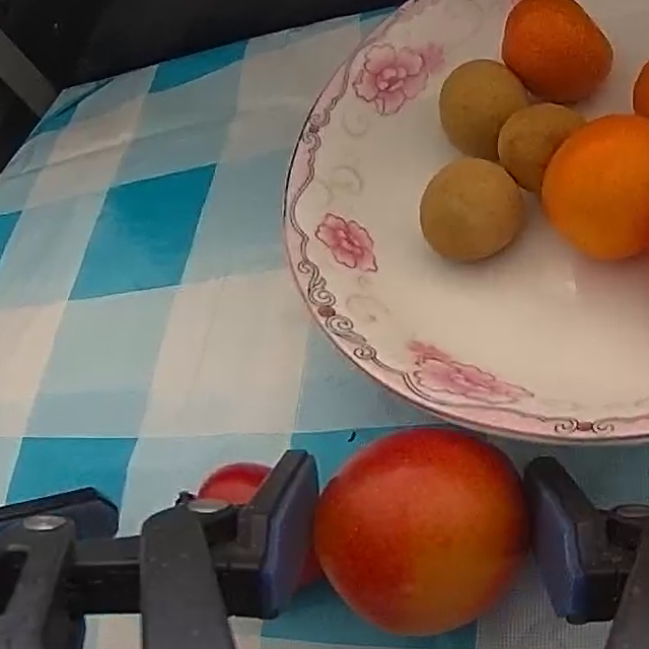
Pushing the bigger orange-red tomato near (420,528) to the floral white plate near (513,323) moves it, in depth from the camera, farther
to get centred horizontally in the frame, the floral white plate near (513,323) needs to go left.
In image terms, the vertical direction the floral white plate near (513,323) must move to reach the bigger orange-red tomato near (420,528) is down.
